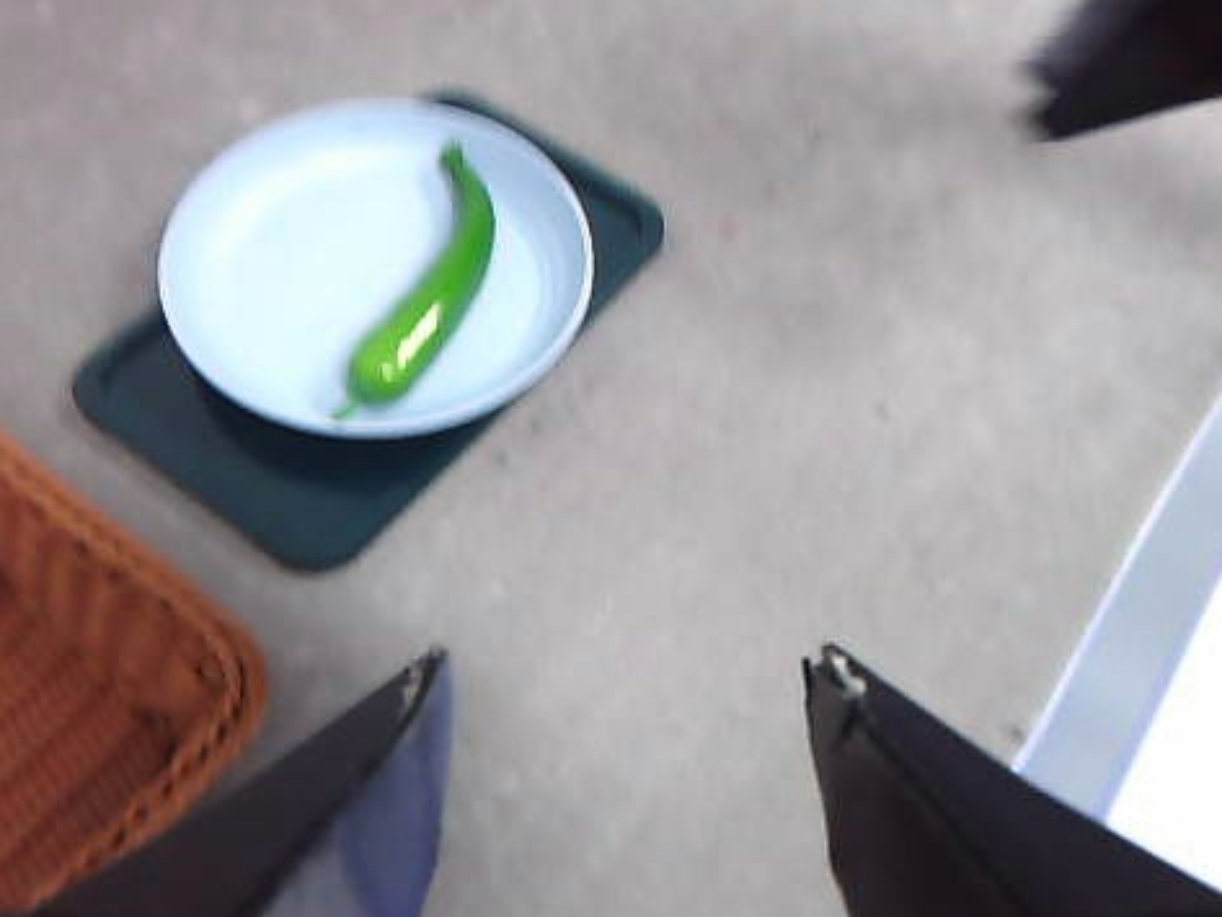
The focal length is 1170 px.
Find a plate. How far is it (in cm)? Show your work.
Pixel: (295, 241)
Edge pixels: (158, 269), (592, 269)
Apparent size = 592 - 158 = 434 px
Real size ≈ 20.4 cm
Depth = focal length * real size / apparent size = 1170 * 20.4 / 434 = 55.0 cm
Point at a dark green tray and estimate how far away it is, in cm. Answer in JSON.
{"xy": [308, 494], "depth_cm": 51.7}
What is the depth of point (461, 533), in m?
0.51
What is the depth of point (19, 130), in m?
0.63
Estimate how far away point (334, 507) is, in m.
0.52
